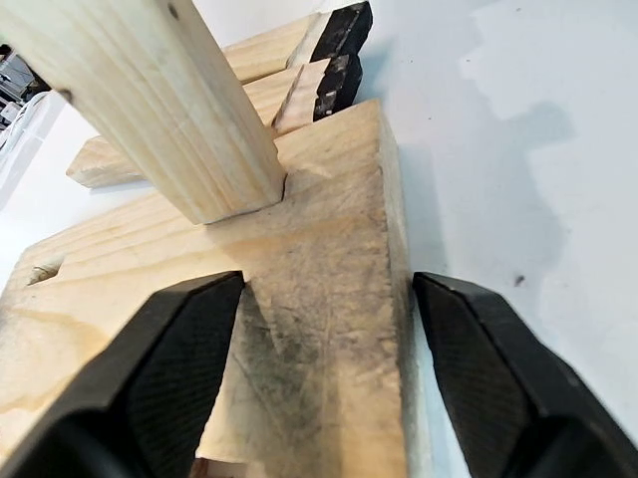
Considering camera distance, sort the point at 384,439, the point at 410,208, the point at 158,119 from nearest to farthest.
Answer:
the point at 384,439, the point at 158,119, the point at 410,208

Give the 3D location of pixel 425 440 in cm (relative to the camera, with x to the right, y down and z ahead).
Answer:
(2.8, 5.0, 8.4)

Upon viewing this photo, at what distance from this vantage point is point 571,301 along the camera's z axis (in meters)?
0.091

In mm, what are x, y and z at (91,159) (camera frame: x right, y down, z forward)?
(-174, -75, 225)

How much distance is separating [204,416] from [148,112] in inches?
3.39

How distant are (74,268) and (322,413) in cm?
15.6

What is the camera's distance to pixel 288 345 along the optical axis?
0.087m

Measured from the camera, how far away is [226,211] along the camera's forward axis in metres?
0.115

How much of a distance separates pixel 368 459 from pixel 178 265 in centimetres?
9.6

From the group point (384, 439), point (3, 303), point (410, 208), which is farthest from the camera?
point (3, 303)

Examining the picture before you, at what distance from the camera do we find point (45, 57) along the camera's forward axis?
7.7cm

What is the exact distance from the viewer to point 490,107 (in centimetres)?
13.1

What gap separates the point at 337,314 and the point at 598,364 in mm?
74

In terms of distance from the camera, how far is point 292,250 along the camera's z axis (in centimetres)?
9.9

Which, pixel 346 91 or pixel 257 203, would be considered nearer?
pixel 257 203

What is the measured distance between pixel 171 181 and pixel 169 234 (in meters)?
0.033

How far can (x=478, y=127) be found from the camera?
0.129 metres

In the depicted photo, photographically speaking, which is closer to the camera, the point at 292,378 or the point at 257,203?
the point at 292,378

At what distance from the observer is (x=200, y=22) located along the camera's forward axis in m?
0.081

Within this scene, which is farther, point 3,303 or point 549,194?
point 3,303

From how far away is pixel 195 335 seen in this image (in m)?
0.071

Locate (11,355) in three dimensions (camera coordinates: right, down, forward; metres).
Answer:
(-0.157, 0.047, 0.148)

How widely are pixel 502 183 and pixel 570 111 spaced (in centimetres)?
4.0
